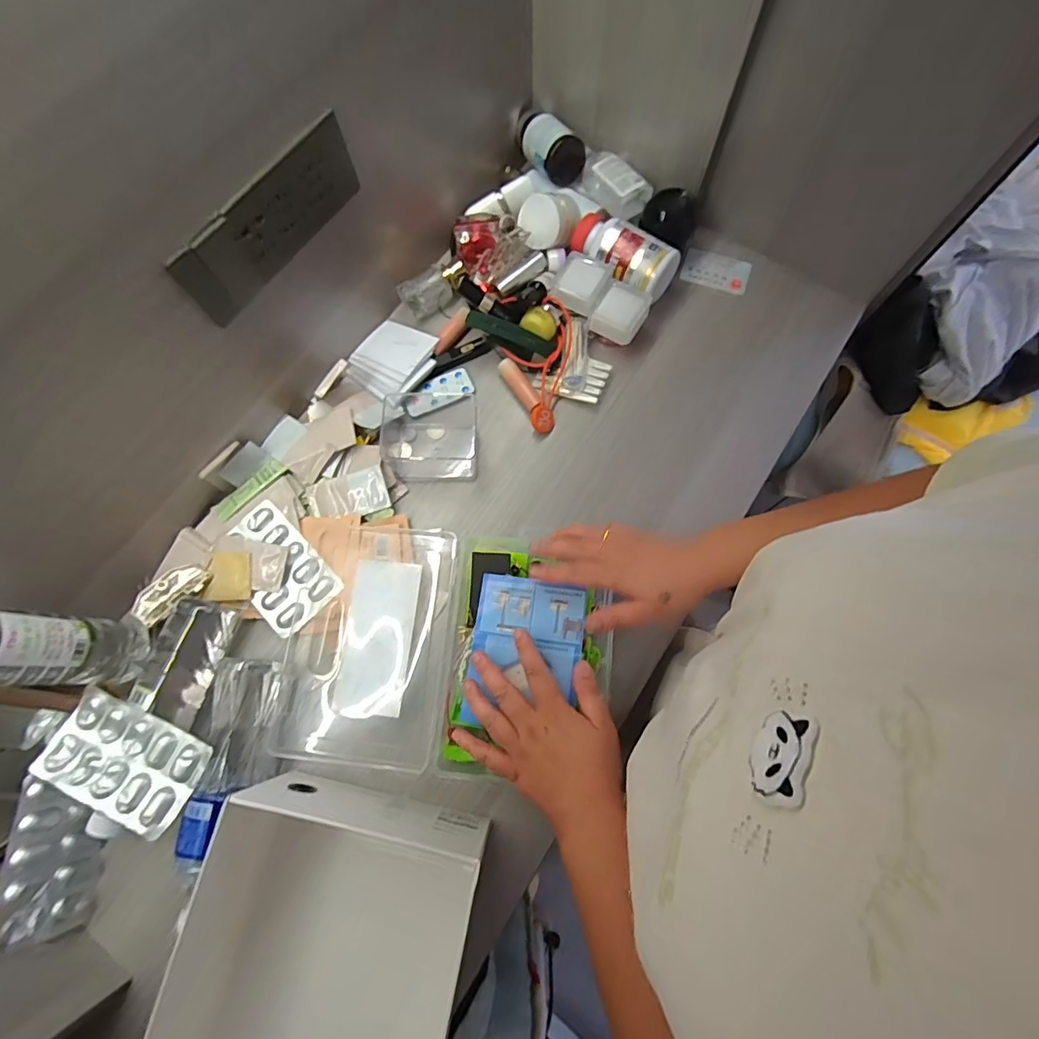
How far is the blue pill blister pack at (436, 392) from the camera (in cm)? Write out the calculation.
Edge pixels: (404, 407), (472, 380)
True size ≈ 8.8 cm
Apparent size = √((472 − 404)² + (407 − 380)²) = 73 px
Focal length ≈ 500 px
Depth = focal length × true size ÷ apparent size = 500 × 8.8 ÷ 73 = 60.3 cm
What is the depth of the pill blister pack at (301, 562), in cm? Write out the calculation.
Edge pixels: (238, 521), (316, 616)
True size ≈ 13.2 cm
Apparent size = √((316 − 238)² + (616 − 521)²) = 123 px
Depth = focal length × true size ÷ apparent size = 500 × 13.2 ÷ 123 = 53.7 cm
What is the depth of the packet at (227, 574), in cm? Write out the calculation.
Edge pixels: (226, 550), (226, 604)
True size ≈ 5.7 cm
Apparent size = 604 − 550 = 54 px
Depth = focal length × true size ÷ apparent size = 500 × 5.7 ÷ 54 = 52.8 cm
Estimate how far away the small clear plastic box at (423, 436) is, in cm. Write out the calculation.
Edge pixels: (379, 440), (478, 440)
True size ≈ 11.6 cm
Apparent size = 478 − 379 = 99 px
Depth = focal length × true size ÷ apparent size = 500 × 11.6 ÷ 99 = 58.6 cm
